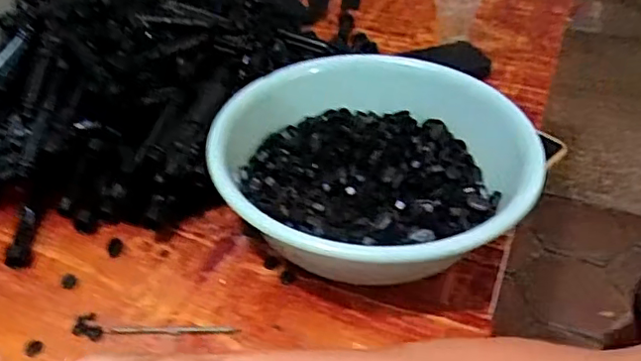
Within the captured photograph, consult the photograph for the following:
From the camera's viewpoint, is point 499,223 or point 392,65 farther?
point 392,65

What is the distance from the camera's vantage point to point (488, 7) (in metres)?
0.939

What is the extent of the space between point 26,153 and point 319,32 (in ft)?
1.621

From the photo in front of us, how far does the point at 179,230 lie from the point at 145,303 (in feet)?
0.305

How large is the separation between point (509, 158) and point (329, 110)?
0.203 metres

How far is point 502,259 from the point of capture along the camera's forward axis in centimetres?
54.5

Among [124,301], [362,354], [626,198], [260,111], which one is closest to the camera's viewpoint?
[362,354]

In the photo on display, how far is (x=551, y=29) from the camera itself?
0.886m

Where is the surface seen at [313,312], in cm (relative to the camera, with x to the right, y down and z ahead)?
(-0.7, 11.7, 50.0)

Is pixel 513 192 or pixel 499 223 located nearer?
pixel 499 223

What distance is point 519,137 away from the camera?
1.803 ft

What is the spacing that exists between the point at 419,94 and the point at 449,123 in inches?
1.81

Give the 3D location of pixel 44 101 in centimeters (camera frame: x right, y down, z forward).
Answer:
(-29.6, -8.4, 58.7)

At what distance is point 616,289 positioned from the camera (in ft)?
4.324

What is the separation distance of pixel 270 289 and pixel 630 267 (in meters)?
1.136

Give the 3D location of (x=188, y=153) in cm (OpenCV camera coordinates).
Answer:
(-13.2, -2.7, 55.8)

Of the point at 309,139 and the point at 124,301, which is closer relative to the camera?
the point at 124,301

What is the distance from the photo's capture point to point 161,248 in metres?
0.557

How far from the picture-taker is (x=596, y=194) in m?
1.565

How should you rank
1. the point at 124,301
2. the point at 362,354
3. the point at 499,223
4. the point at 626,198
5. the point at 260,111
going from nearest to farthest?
the point at 362,354 → the point at 499,223 → the point at 124,301 → the point at 260,111 → the point at 626,198

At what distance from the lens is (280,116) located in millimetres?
631

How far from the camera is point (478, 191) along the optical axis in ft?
1.789

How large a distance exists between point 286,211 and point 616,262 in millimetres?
1124
